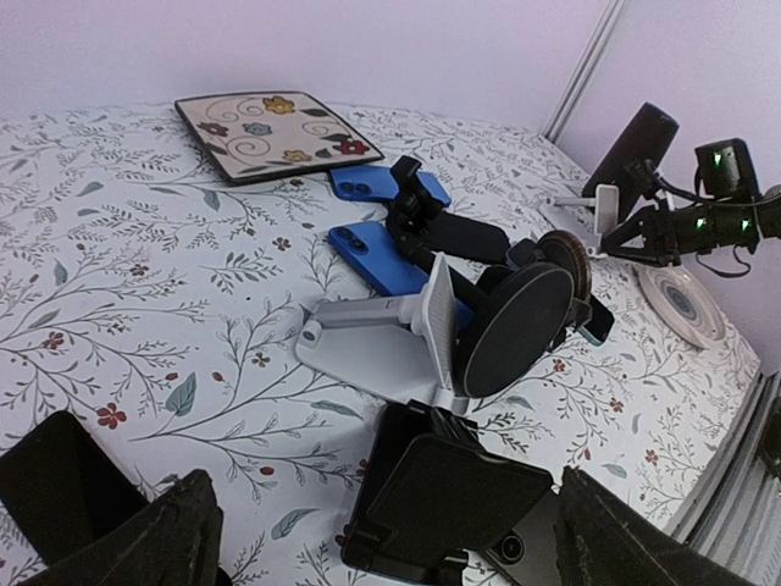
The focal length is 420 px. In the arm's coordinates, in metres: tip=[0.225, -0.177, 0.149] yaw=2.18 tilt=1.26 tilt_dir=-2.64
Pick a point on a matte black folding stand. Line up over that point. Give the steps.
Matte black folding stand: pixel (437, 497)
Where the gripper would land: (304, 564)
Gap right in the image ≈ 0.047 m
Gap up in the image ≈ 0.026 m
Image right, in the arm's axes = (cos(yaw), sin(yaw)) = (cos(2.18), sin(2.18)) = (-0.572, 0.820)
Image up, in the arm's axes = (-sin(yaw), cos(yaw)) = (-0.820, -0.572)
Move = gap right × image right + gap up × image up = 0.047 × (-0.572, 0.820) + 0.026 × (-0.820, -0.572) = (-0.048, 0.024) m
Goal = tip + move = (0.225, -0.177) + (-0.048, 0.024) = (0.177, -0.153) m
Distance to move = √((-0.048)² + 0.024²) = 0.054 m
Lined up to begin with (within 0.02 m)? 0.054 ≥ 0.02, so no
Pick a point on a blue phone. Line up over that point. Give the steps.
Blue phone: pixel (361, 182)
Where the gripper would land: (304, 564)
Gap right in the image ≈ 0.015 m
Gap up in the image ≈ 0.383 m
Image right, in the arm's axes = (cos(yaw), sin(yaw)) = (cos(2.18), sin(2.18)) = (-0.572, 0.820)
Image up, in the arm's axes = (-sin(yaw), cos(yaw)) = (-0.820, -0.572)
Move = gap right × image right + gap up × image up = 0.015 × (-0.572, 0.820) + 0.383 × (-0.820, -0.572) = (-0.323, -0.207) m
Goal = tip + move = (0.225, -0.177) + (-0.323, -0.207) = (-0.098, -0.384) m
Distance to move = √((-0.323)² + (-0.207)²) = 0.384 m
Lined up to begin with (within 0.02 m)? 0.384 ≥ 0.02, so no
